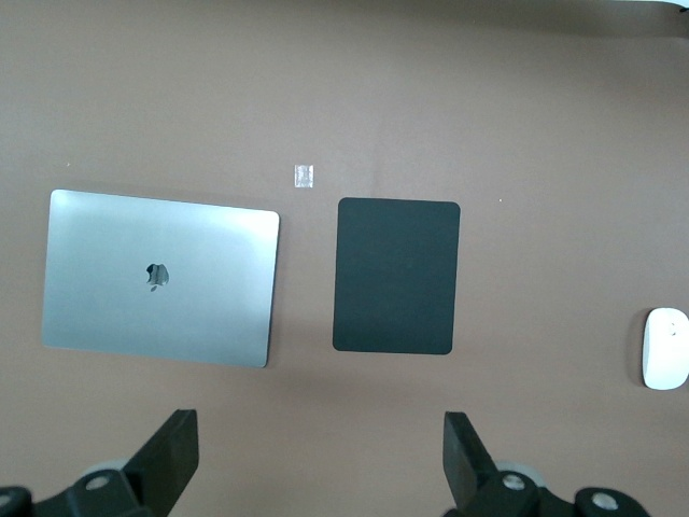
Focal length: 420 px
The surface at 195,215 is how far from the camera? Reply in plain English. From the look of it, the surface at 195,215 is 55.0cm from the camera.
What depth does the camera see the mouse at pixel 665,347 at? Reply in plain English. From the viewpoint of this photo, the mouse at pixel 665,347 is 55.5cm away.
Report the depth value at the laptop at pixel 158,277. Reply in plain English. The laptop at pixel 158,277 appears at a camera distance of 55.3cm.
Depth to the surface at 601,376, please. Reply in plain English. The surface at 601,376 sits 57.4cm from the camera.
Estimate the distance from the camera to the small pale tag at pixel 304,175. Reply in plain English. The camera's distance to the small pale tag at pixel 304,175 comes out to 55.5cm.
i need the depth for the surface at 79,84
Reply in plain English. Along the camera's viewing axis, the surface at 79,84 is 54.7cm out.
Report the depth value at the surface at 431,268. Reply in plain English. The distance between the lens and the surface at 431,268 is 56.4cm.
